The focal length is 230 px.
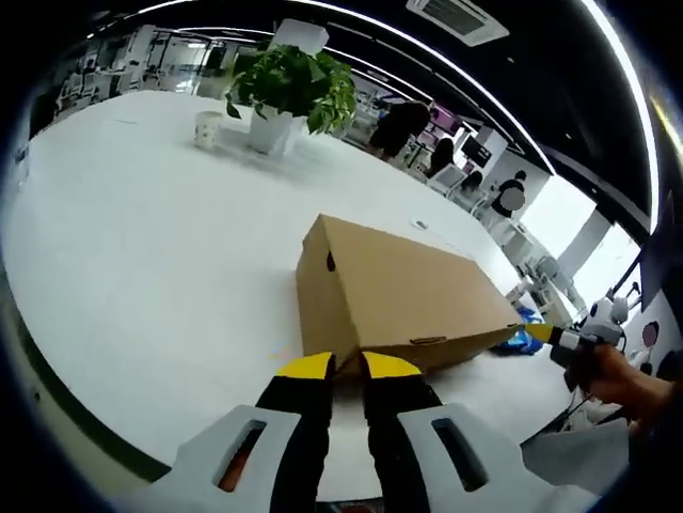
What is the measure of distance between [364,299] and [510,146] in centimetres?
773.9

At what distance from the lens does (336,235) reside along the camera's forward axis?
21.5cm

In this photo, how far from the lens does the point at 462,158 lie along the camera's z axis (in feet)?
11.614

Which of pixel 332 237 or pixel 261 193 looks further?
pixel 261 193

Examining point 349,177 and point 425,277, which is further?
point 349,177

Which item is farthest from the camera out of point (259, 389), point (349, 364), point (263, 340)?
point (263, 340)

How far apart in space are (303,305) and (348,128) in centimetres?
314.7

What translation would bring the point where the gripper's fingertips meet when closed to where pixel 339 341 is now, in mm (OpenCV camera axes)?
(-5, 10, 25)

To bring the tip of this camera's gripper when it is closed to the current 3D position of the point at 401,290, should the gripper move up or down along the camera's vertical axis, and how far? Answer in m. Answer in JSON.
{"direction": "up", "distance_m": 0.021}

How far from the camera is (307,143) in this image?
0.744 metres

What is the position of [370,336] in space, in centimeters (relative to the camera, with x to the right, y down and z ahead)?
(1.3, 5.1, 13.4)

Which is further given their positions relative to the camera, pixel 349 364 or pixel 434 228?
pixel 434 228

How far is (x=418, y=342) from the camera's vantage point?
0.472ft

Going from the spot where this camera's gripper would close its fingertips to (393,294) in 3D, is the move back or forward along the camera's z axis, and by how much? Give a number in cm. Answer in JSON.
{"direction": "forward", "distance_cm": 5.2}

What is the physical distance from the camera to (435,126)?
2.929 metres

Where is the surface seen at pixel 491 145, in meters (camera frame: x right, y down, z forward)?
(4.236, -3.262, 5.202)

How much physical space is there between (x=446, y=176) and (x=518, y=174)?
1.777m

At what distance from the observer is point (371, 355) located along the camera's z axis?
0.106 meters

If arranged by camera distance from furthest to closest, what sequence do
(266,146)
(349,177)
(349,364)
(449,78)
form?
1. (449,78)
2. (349,177)
3. (266,146)
4. (349,364)

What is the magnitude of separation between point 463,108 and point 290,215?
24.603 ft

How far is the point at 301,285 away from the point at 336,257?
0.080 meters

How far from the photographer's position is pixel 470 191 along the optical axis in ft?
9.873

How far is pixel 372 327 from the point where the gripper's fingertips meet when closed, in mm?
24

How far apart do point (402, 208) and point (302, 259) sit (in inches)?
18.64

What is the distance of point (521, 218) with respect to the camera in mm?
4472

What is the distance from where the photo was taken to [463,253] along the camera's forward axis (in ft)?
2.126

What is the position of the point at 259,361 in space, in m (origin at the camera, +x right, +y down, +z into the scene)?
(-0.084, 0.099, 0.181)
